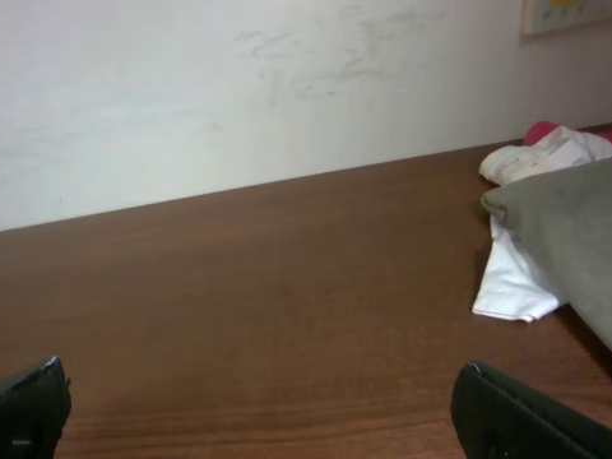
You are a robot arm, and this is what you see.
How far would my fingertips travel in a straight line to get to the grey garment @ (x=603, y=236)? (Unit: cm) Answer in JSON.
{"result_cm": 36.2}
